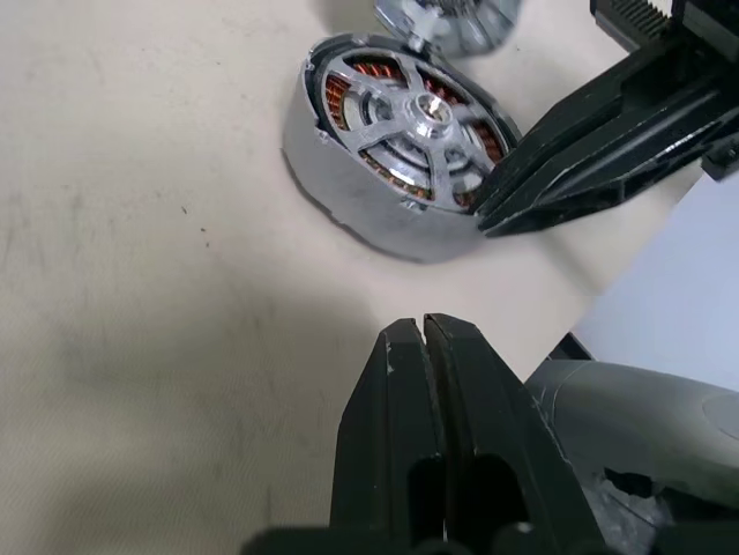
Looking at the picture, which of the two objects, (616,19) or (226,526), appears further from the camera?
(616,19)

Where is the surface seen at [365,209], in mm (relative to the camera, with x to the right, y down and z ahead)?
(-2, -22, 143)

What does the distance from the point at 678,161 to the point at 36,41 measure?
187 mm

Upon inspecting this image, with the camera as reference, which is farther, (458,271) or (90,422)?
(458,271)

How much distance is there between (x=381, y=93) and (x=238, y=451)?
119 mm

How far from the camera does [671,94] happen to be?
4.66 inches

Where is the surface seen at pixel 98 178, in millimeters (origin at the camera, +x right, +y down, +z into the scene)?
(-75, -28, 125)

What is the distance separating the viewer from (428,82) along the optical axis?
170 mm

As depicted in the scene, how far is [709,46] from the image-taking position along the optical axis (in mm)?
118

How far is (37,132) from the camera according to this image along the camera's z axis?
12.3 cm

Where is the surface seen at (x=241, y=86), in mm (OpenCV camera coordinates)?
(-46, -70, 164)

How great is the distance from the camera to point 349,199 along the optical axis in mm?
142

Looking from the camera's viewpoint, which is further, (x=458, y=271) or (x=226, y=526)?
(x=458, y=271)

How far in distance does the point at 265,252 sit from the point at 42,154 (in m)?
0.064

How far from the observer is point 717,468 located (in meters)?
0.273

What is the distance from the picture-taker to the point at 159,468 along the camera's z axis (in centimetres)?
9.9

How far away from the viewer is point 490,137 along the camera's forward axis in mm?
171

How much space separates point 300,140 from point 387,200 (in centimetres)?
3.3

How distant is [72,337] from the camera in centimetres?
10.4

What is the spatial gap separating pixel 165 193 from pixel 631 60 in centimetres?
13.5

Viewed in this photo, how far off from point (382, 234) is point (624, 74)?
0.265 ft
